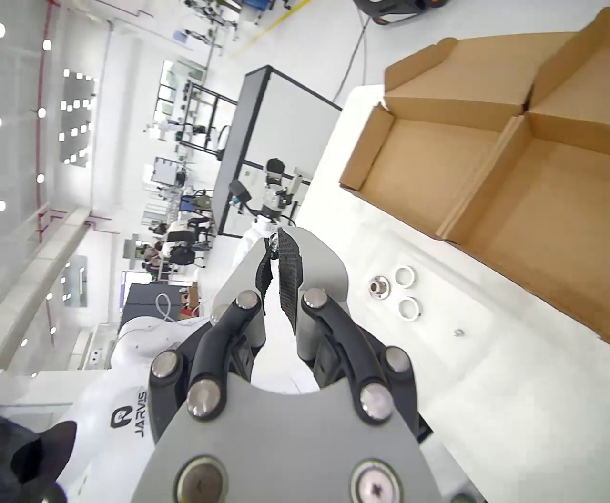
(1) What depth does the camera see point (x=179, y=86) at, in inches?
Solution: Around 209.8 inches.
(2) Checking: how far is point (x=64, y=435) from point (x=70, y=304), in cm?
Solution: Around 736.2 centimeters.
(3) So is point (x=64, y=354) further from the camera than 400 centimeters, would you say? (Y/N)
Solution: Y.
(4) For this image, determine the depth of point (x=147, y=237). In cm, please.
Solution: Around 596.1 centimeters.
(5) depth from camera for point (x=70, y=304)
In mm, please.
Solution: Around 5394 millimeters.
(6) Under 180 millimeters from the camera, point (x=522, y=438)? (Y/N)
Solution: N.
